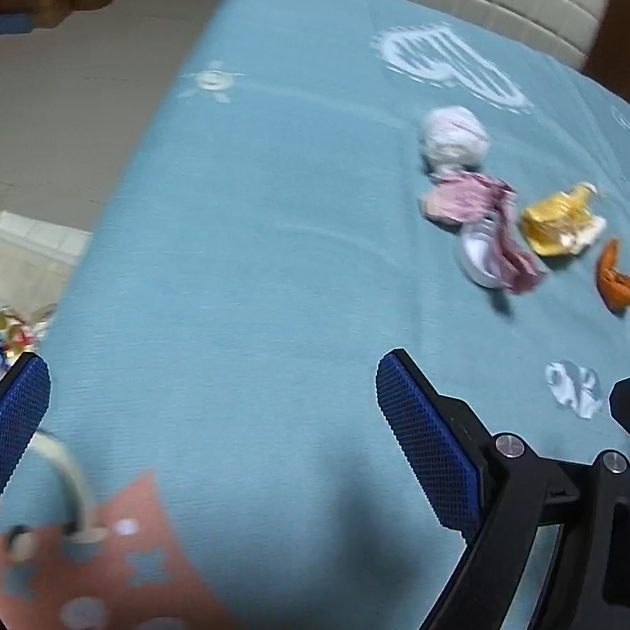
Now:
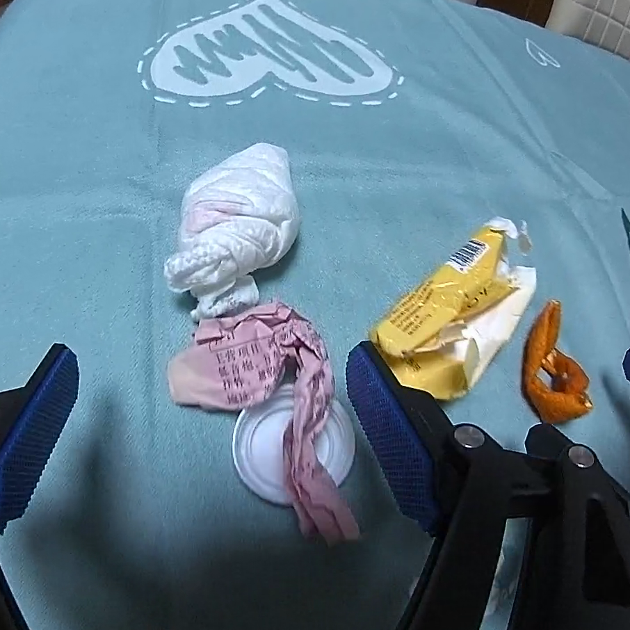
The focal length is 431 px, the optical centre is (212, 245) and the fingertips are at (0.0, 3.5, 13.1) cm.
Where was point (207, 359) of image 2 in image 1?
[450, 192]
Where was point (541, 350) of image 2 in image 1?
[608, 260]
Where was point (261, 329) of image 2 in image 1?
[480, 184]
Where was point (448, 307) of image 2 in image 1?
[561, 211]
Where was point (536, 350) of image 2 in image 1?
[605, 259]
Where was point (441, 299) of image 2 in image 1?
[557, 206]
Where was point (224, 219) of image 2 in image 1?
[457, 129]
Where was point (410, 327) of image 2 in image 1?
[542, 212]
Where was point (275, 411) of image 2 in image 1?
[478, 231]
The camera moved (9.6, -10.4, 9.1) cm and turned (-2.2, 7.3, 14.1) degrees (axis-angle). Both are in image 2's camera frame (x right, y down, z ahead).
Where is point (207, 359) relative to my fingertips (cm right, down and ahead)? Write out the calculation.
In image 1: (450, 192)
Lens distortion: too large to triangulate
Depth by eye ≈ 13.6 cm
Right of the camera = (x - centre x) * depth / focal length = (207 - 212) * 13.6 / 431 = -0.2 cm
Down from the camera = (y - centre y) * depth / focal length = (359 - 245) * 13.6 / 431 = 3.6 cm
Offset = (right, down, depth) - fingertips = (-0.2, 3.6, 13.6) - (0.0, 3.5, 13.1) = (-0.2, 0.1, 0.5) cm
Between the fingers? yes
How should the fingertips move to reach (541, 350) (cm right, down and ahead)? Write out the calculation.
In image 1: (608, 260)
Lens distortion: too large to triangulate
Depth by eye ≈ 13.9 cm
Right of the camera ≈ 14.0 cm
Down from the camera ≈ 4.5 cm
Offset = (right, down, depth) - fingertips = (14.0, 4.5, 13.9) - (0.0, 3.5, 13.1) = (14.0, 1.0, 0.8) cm
Between the fingers? no
